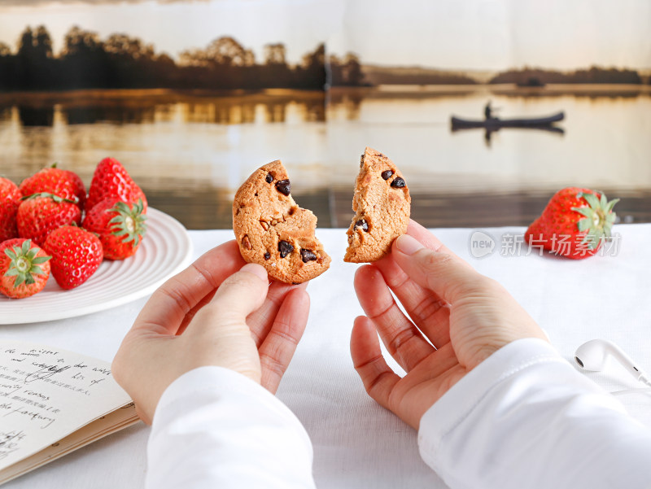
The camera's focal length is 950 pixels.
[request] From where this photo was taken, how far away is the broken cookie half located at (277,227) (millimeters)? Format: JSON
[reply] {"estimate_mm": 426}
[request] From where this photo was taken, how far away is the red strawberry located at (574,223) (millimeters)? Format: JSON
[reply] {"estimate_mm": 548}
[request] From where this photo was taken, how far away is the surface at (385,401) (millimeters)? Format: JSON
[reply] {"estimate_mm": 403}
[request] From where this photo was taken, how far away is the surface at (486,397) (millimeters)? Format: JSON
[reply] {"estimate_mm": 357}
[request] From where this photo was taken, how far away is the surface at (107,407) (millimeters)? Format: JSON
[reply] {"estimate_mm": 390}
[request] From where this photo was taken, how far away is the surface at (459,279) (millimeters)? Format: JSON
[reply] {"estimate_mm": 390}
